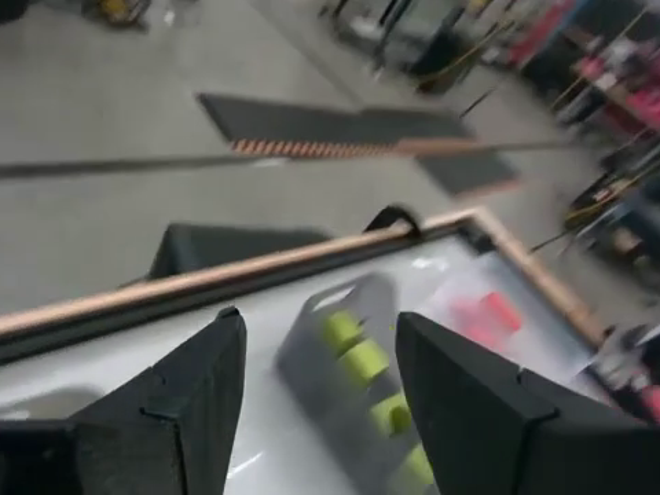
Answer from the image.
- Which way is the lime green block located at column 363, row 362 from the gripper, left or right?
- right
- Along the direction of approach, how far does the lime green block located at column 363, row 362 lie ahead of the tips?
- 9.4 inches
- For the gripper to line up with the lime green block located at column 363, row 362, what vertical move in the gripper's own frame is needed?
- down: 6.7 inches
